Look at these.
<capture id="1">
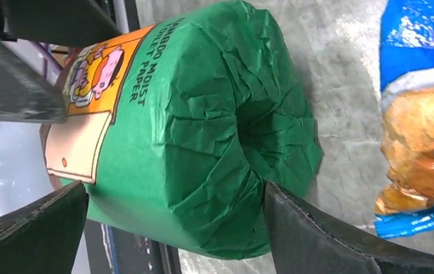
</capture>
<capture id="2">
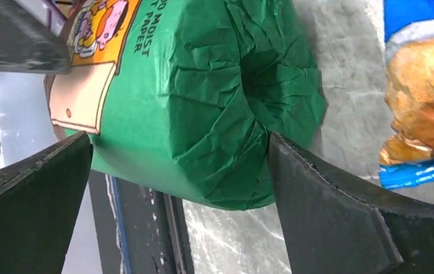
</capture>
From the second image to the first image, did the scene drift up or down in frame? down
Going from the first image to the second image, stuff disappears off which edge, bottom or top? top
